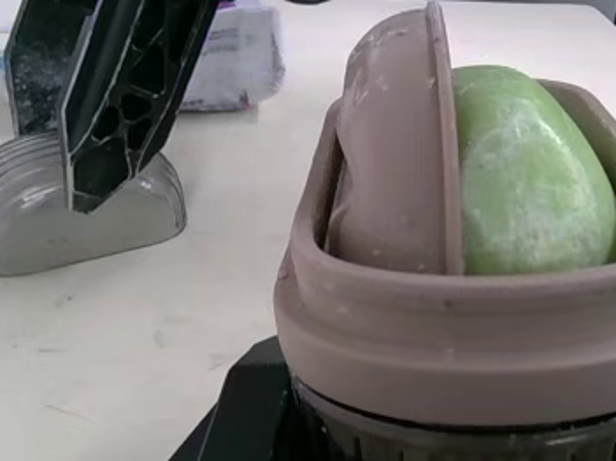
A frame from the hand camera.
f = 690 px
camera depth of the spot at pixel column 165, row 48:
18.6 centimeters.
camera depth of the spot at pixel column 27, row 284:
22.2 centimeters.
camera depth of the spot at pixel column 227, row 449:
6.4 centimeters.
camera depth of the spot at pixel column 18, row 311:
21.1 centimeters.
camera depth of the spot at pixel column 288, row 418:
6.7 centimeters.
camera depth of the spot at pixel column 323, row 440:
6.5 centimeters.
depth to the spot at pixel column 130, row 0:
17.6 centimeters.
